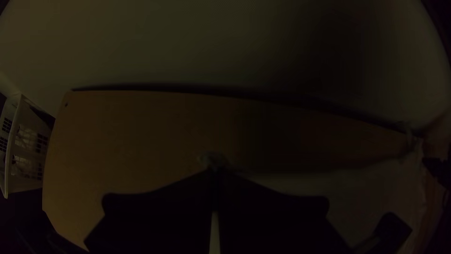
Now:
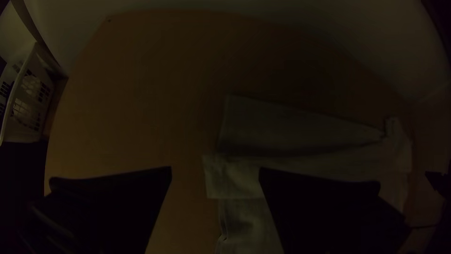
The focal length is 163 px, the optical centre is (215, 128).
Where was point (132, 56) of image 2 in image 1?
[90, 191]
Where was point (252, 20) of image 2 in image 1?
[266, 105]
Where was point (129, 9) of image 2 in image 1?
[87, 84]
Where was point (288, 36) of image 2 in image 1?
[321, 133]
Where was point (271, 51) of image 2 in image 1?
[290, 184]
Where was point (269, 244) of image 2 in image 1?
out of view
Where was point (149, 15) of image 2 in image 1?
[106, 102]
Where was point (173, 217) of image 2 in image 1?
out of view
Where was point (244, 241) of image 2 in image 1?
out of view
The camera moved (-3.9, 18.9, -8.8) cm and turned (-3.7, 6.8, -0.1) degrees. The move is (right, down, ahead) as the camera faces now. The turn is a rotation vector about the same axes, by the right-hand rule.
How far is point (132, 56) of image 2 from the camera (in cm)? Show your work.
Same point in image 1: (90, 191)
Lens distortion: too large to triangulate
Depth by eye ~ 22.3 cm
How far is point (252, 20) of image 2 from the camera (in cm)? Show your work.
Same point in image 1: (266, 105)
Lens distortion: too large to triangulate
Depth by eye ~ 28.1 cm
